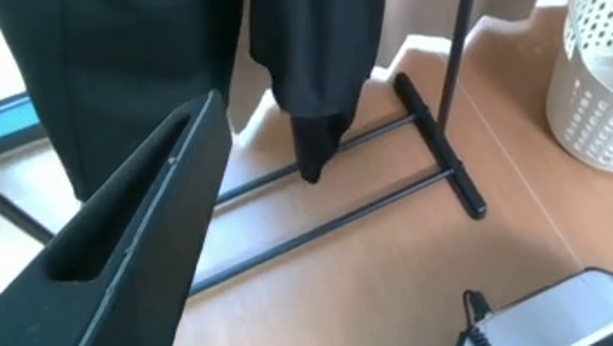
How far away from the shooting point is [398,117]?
4.519 feet

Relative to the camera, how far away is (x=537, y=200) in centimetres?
125.1

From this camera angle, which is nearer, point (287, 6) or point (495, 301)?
point (287, 6)

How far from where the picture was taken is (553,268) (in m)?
1.185

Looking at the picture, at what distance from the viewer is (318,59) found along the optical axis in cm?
55.0

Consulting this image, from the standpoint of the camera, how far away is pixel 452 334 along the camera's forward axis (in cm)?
115.4

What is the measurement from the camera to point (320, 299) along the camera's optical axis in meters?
1.224

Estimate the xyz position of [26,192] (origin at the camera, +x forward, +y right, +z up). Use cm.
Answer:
(146.0, -65.5, -4.1)

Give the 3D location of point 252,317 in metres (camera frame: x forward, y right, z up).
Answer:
(1.227, -0.106, -0.299)

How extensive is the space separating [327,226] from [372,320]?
0.224 m

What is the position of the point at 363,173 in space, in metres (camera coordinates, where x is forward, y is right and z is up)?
(1.322, 0.138, 0.001)

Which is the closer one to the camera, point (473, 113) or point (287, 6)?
point (287, 6)

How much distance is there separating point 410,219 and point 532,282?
0.984ft

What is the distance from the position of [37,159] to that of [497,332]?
1.181 m

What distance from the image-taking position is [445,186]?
4.232ft

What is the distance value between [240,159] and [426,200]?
448 mm

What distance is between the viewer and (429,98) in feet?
4.588

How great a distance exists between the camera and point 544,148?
130.2 centimetres

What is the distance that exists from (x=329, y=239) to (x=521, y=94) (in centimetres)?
61.5

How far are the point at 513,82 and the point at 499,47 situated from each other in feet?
0.382
